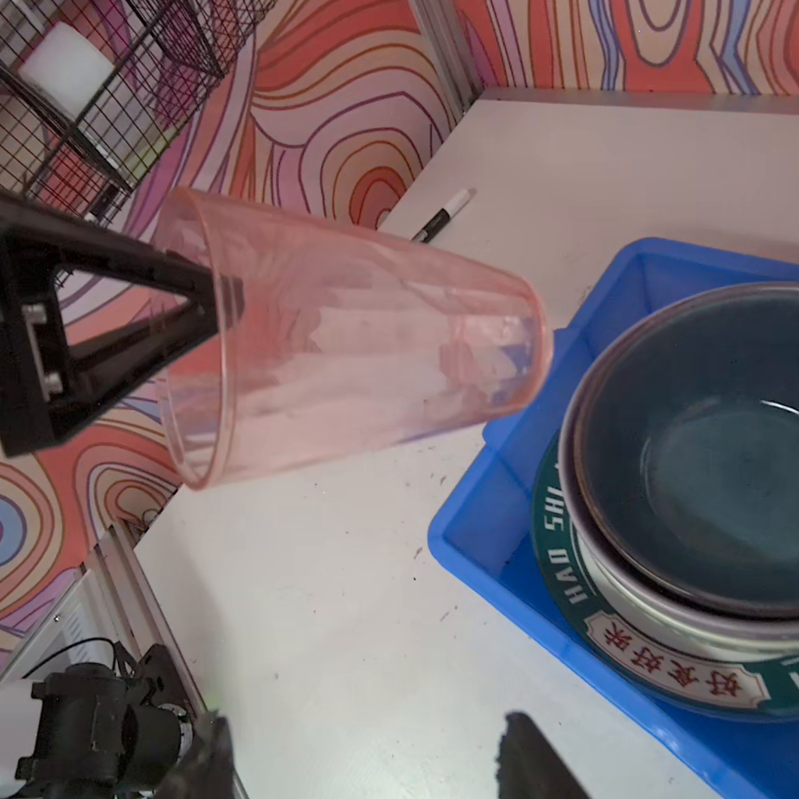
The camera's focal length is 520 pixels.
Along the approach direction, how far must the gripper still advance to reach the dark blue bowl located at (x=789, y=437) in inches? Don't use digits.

seven inches

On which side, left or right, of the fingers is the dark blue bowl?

right

